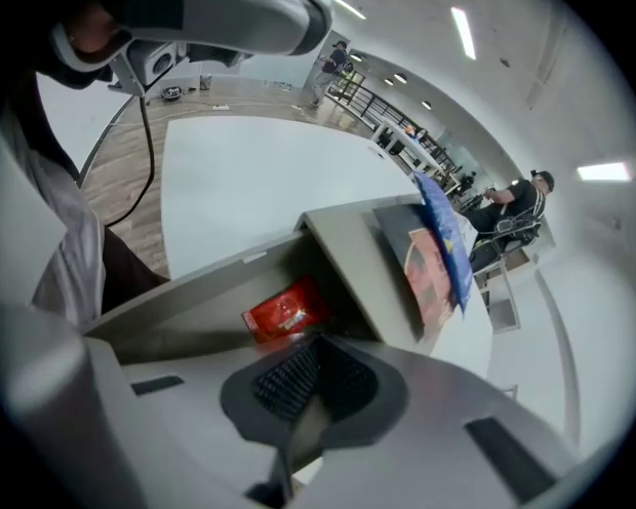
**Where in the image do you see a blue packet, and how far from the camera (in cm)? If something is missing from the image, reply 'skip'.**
443,231, 9.1 centimeters

